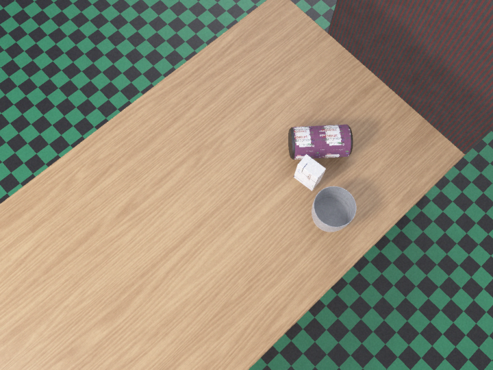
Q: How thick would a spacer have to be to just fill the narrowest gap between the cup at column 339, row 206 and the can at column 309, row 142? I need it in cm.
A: 7.3
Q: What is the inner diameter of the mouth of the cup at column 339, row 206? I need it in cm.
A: 8.0
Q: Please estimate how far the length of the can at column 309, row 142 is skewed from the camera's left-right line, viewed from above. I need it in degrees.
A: 4
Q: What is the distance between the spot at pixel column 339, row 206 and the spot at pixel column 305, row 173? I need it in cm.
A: 10.6
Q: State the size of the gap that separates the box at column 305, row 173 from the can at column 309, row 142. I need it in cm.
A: 0.8
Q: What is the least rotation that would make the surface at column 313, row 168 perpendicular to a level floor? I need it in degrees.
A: 90
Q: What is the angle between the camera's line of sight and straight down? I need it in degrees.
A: 19
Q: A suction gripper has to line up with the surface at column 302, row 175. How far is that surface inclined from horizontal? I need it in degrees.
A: 90
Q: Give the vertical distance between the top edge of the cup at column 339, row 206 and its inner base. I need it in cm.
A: 5.5
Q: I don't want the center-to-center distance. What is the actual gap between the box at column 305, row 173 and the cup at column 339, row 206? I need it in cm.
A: 1.9
